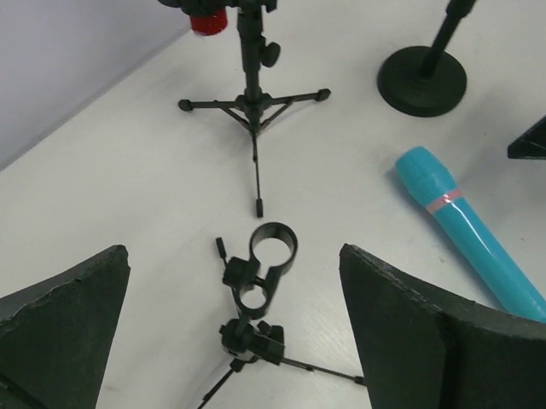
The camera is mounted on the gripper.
<question>Does aligning the hand with the small tripod stand at (x=260, y=54) involve moving right?</question>
<answer>Yes</answer>
<question>how far till the fingertips are even with the small tripod stand at (x=260, y=54)
(Unit: m) Digits only.</question>
<answer>0.232</answer>
